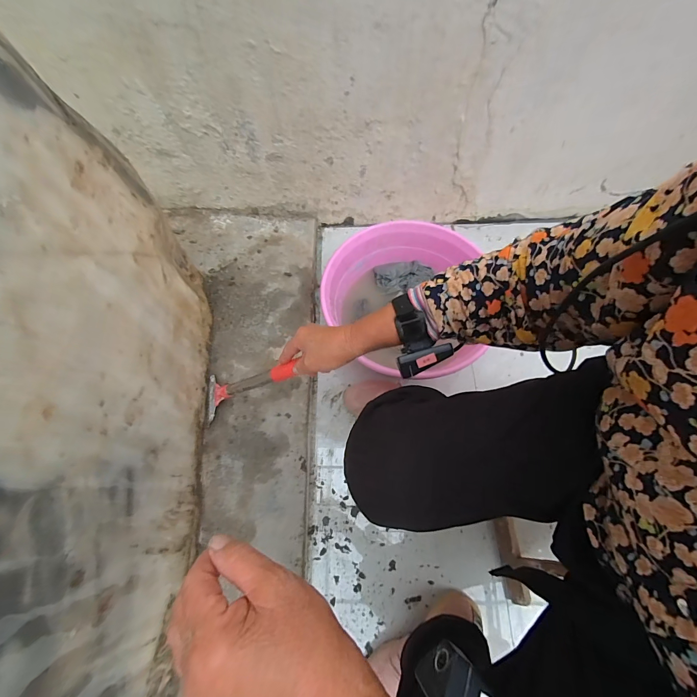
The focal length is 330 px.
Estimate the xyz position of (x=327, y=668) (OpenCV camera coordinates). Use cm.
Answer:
(-1.1, 16.2, 16.7)

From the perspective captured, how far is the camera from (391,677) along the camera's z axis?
51.4 centimetres

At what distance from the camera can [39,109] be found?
1.009ft

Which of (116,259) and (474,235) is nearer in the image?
(116,259)

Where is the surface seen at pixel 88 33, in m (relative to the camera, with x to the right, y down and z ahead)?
(-0.411, -0.497, 0.521)

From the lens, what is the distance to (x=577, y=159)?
701mm

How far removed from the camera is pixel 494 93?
57.7 centimetres

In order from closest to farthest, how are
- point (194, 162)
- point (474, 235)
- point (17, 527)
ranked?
point (17, 527)
point (194, 162)
point (474, 235)

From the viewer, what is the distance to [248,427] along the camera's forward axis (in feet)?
2.134

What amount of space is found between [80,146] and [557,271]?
0.494m

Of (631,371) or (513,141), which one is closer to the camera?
(631,371)

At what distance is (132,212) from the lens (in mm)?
435

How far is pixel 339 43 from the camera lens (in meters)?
0.528

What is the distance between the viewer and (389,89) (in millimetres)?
583

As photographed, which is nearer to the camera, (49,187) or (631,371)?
(631,371)

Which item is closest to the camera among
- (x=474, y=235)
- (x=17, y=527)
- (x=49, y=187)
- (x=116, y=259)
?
(x=17, y=527)

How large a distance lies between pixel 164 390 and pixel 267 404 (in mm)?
211

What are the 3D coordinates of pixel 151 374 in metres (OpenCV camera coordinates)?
(-0.277, 0.037, 0.465)

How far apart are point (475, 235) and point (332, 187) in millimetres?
389

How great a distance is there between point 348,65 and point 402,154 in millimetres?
196

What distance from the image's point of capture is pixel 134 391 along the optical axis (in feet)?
1.403

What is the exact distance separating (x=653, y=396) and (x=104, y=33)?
83.7 centimetres

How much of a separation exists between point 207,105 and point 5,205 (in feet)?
1.585
